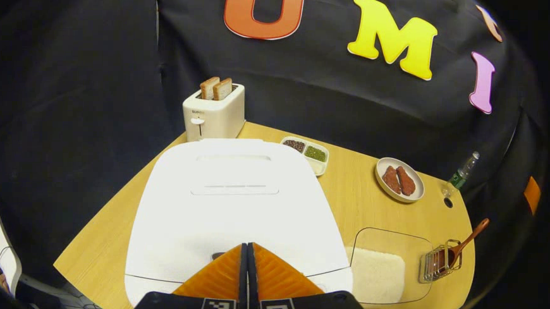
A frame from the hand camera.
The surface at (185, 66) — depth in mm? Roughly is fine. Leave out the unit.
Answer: 647
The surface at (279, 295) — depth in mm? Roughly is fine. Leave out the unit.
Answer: 79
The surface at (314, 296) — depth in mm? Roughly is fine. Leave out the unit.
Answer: 69
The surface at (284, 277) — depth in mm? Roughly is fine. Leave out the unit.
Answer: 97
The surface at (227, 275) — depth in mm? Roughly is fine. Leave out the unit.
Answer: 96
